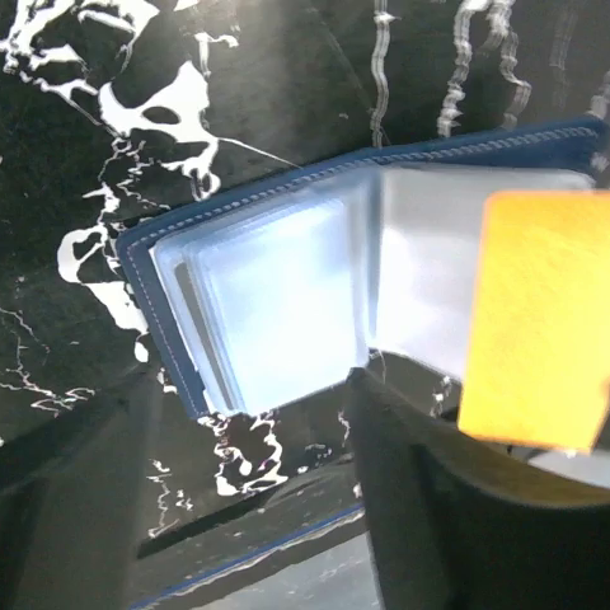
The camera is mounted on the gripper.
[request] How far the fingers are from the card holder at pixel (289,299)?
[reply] 47 mm
